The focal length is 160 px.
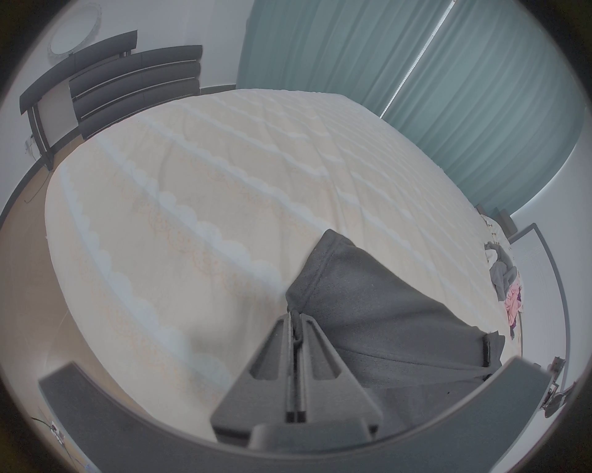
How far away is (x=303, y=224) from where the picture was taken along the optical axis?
0.525ft

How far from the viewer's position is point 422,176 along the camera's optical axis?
1.443ft

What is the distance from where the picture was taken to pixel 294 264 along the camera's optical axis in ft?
0.44

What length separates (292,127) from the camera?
276 millimetres

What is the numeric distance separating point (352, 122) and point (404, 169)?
24.8cm

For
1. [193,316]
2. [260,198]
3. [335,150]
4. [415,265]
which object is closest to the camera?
[193,316]

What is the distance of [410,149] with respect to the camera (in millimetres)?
627

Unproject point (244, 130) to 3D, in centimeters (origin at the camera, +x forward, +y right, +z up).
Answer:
(22.4, -8.3, 17.2)

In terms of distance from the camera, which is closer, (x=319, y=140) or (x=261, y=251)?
(x=261, y=251)

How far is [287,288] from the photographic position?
0.400 feet

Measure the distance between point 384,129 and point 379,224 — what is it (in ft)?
2.42

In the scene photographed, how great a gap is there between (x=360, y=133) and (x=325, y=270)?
467 mm

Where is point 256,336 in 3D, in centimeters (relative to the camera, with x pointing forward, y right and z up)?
(9.8, -2.6, -6.9)

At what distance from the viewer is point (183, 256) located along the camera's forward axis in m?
0.11

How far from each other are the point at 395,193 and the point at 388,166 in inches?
4.45

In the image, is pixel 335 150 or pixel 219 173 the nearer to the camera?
pixel 219 173

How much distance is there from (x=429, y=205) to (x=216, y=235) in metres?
0.45

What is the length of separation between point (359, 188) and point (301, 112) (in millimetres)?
277

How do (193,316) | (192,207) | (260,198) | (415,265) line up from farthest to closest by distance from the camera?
1. (415,265)
2. (260,198)
3. (192,207)
4. (193,316)

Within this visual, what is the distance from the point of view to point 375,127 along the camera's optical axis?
576 mm

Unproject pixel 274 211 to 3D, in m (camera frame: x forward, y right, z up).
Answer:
(0.156, -0.021, 0.025)

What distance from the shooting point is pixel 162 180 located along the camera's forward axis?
130mm
